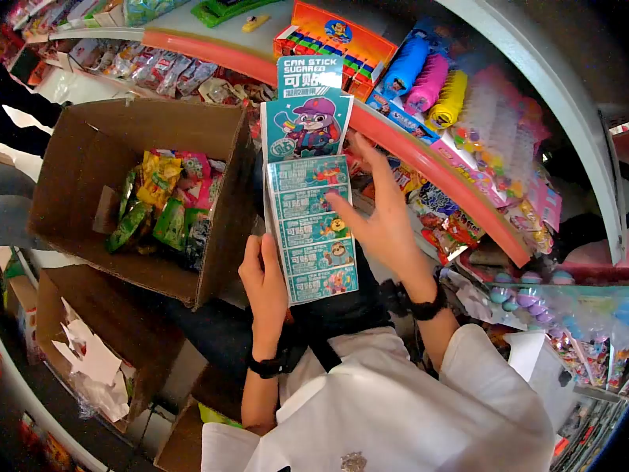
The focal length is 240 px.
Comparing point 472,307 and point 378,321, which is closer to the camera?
point 378,321

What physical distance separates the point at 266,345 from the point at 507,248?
0.58 m

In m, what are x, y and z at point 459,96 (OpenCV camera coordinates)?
(0.253, -0.239, 0.310)

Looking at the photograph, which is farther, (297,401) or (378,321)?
(378,321)

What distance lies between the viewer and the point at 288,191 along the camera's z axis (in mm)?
315

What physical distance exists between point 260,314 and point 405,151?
0.39 metres

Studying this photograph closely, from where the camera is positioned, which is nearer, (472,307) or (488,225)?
(488,225)

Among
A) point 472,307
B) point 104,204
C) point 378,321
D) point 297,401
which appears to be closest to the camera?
point 297,401

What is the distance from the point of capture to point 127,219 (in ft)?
2.06

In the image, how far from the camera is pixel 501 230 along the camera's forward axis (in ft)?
1.45

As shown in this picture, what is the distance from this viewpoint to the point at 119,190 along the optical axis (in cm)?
64.4

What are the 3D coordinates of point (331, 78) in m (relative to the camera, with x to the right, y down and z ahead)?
(0.021, -0.169, 0.219)

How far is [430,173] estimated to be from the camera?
1.426 feet

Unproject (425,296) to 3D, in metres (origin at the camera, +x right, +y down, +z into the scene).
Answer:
(0.142, 0.077, 0.279)

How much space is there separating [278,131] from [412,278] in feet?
0.77

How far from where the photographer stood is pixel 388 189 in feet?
0.80

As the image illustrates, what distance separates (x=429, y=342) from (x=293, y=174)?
1.062ft

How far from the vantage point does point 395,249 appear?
259mm

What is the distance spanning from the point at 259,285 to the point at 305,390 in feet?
0.60

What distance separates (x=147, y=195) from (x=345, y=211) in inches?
27.77

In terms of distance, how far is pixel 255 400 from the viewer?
304 millimetres

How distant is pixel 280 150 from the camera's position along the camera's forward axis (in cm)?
28.9

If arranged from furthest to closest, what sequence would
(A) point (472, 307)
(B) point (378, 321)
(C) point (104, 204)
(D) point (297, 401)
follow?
(A) point (472, 307), (C) point (104, 204), (B) point (378, 321), (D) point (297, 401)
